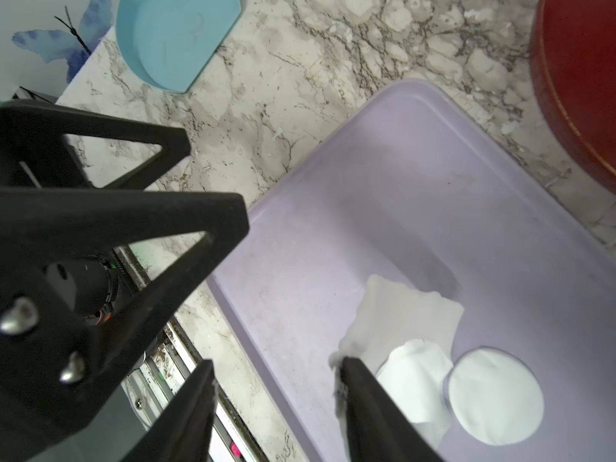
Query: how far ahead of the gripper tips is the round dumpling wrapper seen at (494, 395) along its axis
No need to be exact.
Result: Still 6 centimetres.
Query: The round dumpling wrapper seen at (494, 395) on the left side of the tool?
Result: no
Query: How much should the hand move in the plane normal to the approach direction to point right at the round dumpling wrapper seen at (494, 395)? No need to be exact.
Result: Shift 17 centimetres right and 11 centimetres down.
